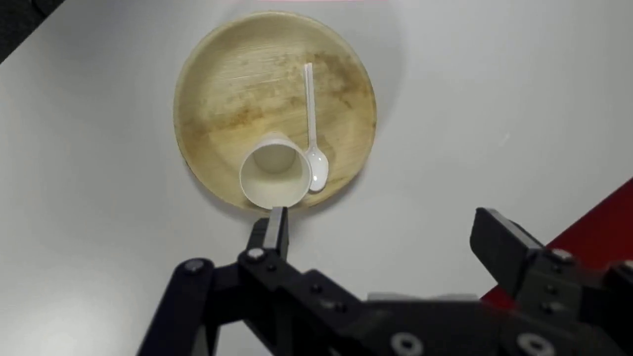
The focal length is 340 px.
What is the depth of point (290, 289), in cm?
9.0
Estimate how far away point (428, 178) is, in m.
0.528
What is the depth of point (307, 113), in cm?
44.7
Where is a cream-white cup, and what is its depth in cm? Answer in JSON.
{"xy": [275, 171], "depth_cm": 45.6}
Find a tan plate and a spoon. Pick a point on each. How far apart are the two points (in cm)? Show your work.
Tan plate: pixel (240, 95), depth ≈ 43.3 cm
Spoon: pixel (308, 83), depth ≈ 43.5 cm
Gap in the image plane ≈ 8.9 cm
Depth gap = 43.5 − 43.3 = 0.2 cm
Distance = √(gap in the image plane² + depth gap²) = √(8.9² + 0.2²) = 8.9 cm
